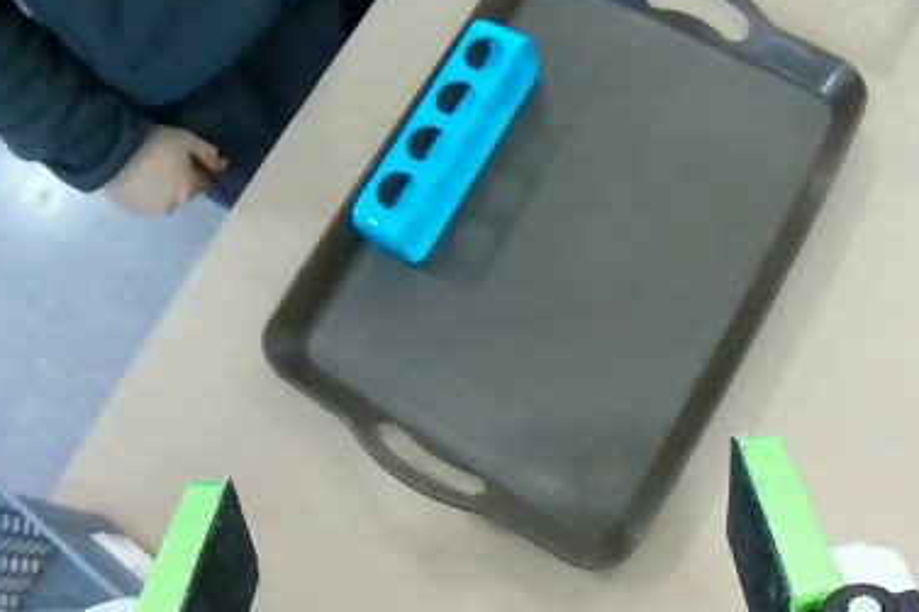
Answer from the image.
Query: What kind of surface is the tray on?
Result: a beige tabletop
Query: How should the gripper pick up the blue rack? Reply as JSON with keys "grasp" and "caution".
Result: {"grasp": "close the jaws across its narrow width, near the middle", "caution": "avoid hitting the raised rim beside it"}
Query: How long is the small blue four-hole rack near (447, 135)?
Result: 7.0 inches
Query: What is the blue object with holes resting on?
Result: the dark tray
